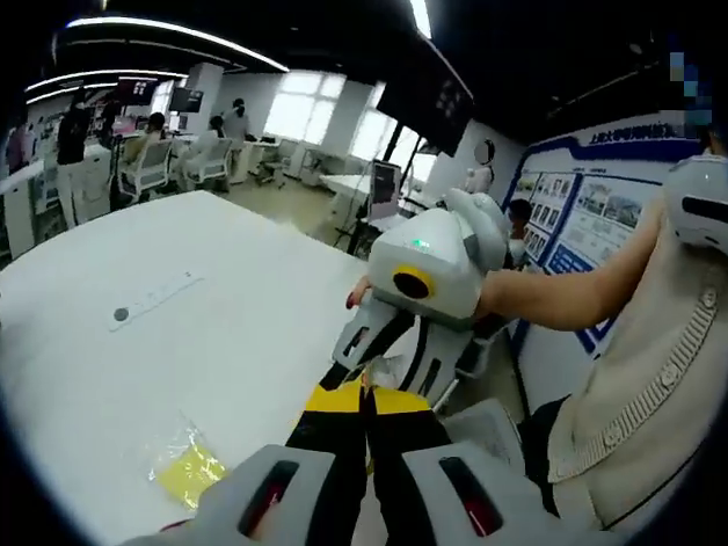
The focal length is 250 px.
Looking through the camera, the surface at (249, 79) is about 419 centimeters away.
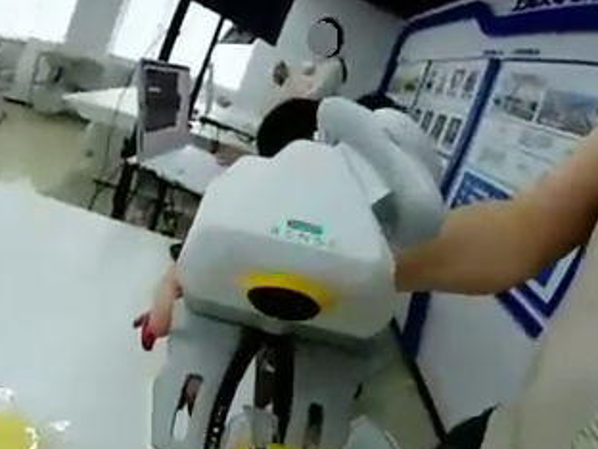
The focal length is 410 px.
Looking through the camera, the surface at (447, 60) is about 300 centimeters away.
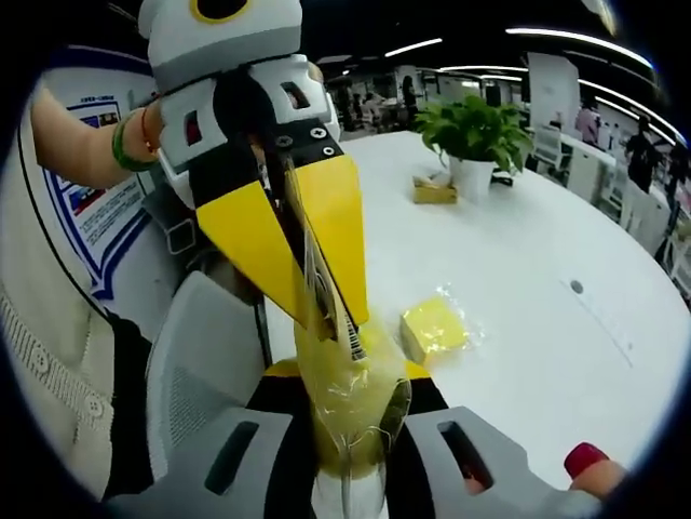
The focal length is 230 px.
Looking through the camera, the surface at (174, 215) is about 148 centimeters away.
